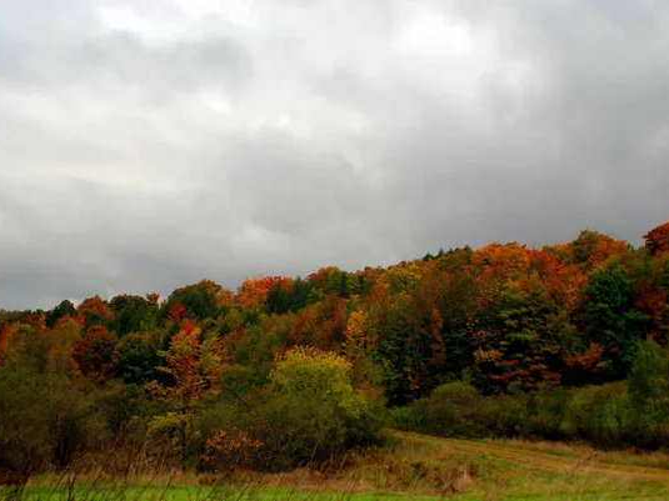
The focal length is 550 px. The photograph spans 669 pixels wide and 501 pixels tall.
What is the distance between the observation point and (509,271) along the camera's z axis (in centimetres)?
7937

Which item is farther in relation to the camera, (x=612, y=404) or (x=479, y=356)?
(x=479, y=356)

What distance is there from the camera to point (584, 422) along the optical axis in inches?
1519

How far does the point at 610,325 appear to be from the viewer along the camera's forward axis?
200ft

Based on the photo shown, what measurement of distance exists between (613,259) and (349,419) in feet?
137

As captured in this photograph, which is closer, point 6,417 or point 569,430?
point 6,417

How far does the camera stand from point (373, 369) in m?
53.9

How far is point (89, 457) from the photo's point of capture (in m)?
7.47

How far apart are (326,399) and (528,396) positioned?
55.0ft

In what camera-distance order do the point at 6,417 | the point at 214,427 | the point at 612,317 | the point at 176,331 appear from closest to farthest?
the point at 6,417, the point at 214,427, the point at 612,317, the point at 176,331

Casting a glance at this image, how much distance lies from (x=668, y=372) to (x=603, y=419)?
5.31 m

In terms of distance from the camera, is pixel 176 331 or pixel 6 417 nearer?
pixel 6 417

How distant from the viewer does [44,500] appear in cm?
670

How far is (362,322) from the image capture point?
237 ft

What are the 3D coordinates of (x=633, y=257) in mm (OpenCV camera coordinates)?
(37961, 969, 69338)

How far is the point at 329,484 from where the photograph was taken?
29.2 ft

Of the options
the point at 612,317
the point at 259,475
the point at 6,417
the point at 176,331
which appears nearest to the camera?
the point at 259,475

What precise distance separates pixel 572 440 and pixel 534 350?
71.6 ft

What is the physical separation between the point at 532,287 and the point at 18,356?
63701 millimetres

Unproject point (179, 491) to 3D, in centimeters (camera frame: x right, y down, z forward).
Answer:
(-378, 589, 1345)

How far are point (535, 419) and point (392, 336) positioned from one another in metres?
28.2

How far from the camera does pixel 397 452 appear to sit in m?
39.6

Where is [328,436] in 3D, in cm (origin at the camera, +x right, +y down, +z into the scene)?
(-42, 1262, 3722)
